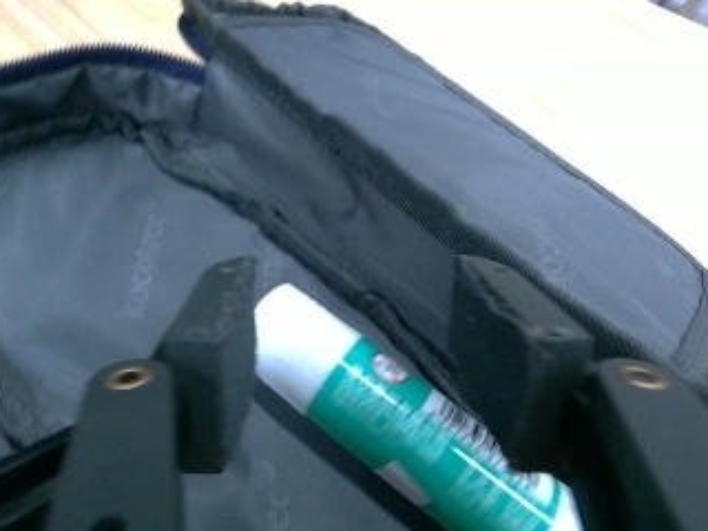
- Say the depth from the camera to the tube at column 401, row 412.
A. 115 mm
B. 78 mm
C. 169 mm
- A. 115 mm
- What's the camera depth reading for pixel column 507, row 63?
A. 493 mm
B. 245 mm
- B. 245 mm
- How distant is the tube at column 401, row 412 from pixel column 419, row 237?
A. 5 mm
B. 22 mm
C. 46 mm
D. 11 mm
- C. 46 mm
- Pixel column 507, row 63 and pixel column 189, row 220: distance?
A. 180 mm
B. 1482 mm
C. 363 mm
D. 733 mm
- A. 180 mm
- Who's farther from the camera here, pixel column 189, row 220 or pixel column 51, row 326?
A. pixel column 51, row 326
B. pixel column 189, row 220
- B. pixel column 189, row 220
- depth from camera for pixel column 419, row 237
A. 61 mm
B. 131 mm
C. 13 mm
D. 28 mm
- B. 131 mm
